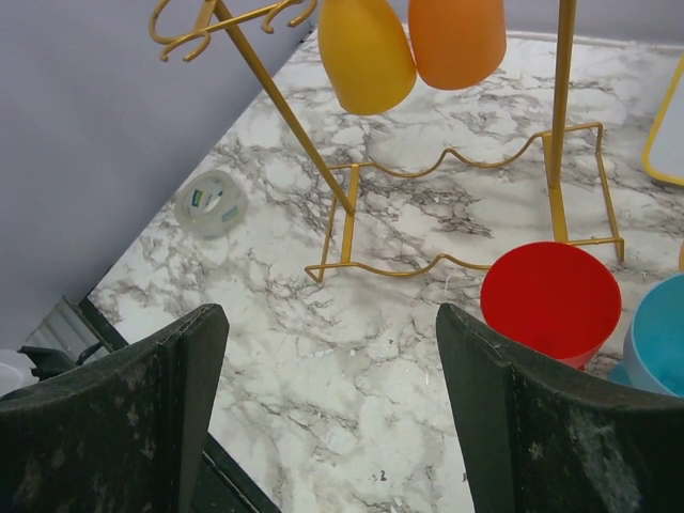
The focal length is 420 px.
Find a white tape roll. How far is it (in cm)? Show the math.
Position in the image: (210, 207)
Opposite edges: (184, 229), (235, 183)
Apparent size = sqrt((235 - 184)^2 + (229 - 183)^2) = 69 px
Physical size ≈ 10.8 cm
Distance = focal length * physical size / apparent size = 420 * 10.8 / 69 = 65.7 cm
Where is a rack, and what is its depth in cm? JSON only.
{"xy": [343, 202], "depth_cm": 50.4}
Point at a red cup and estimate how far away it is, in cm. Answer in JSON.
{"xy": [549, 296], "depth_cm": 32.1}
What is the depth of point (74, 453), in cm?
6.7
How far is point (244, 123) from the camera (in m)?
0.792
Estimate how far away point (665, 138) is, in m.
0.418
